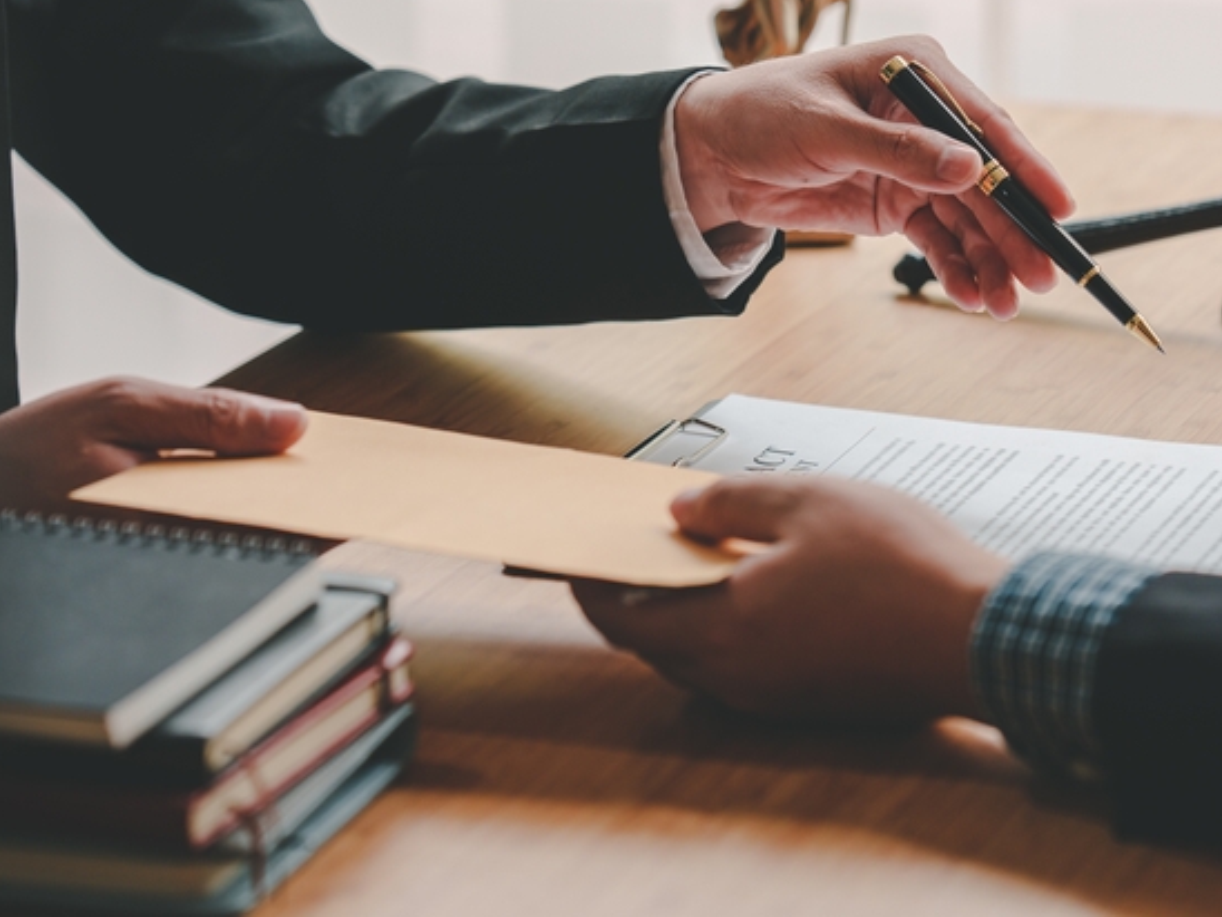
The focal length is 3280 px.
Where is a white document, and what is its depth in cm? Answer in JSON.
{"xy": [1093, 491], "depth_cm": 111.1}
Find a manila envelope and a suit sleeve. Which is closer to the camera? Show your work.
Manila envelope: at (440, 498), depth ~ 103.3 cm
Suit sleeve: at (324, 141), depth ~ 130.2 cm
Compare the depths: 103.3 < 130.2
Closer to the camera: manila envelope
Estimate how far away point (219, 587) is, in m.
0.913
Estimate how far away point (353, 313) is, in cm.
128.5
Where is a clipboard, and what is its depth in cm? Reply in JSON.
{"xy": [708, 429], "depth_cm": 117.9}
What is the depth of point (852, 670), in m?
0.957
